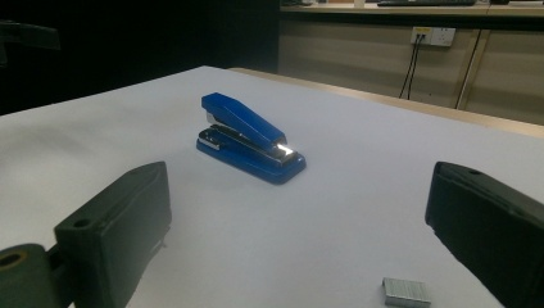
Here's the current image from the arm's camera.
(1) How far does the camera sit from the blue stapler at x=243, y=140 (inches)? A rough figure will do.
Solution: About 12 in from the camera.
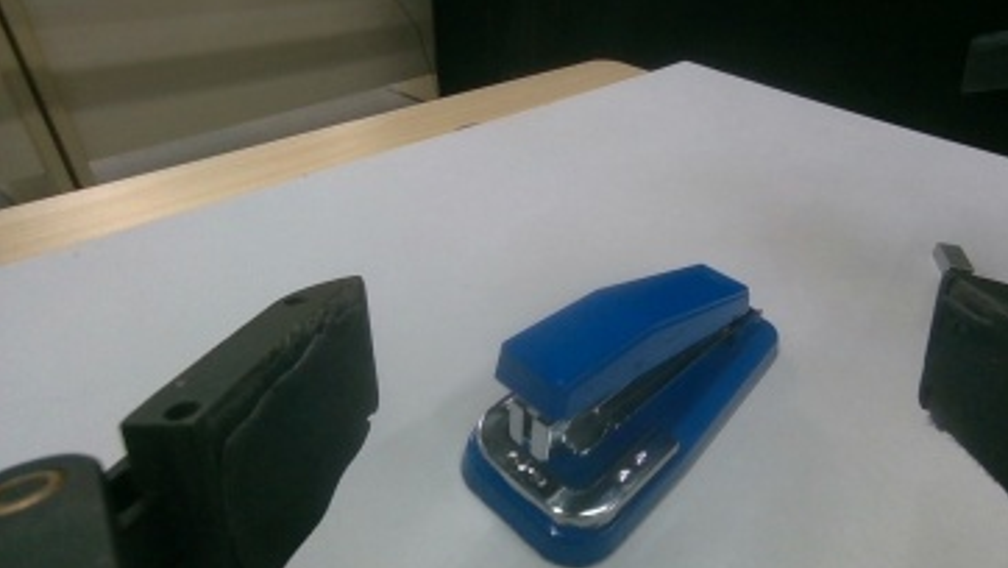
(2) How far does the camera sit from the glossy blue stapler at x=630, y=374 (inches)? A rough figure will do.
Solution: About 7 in from the camera.
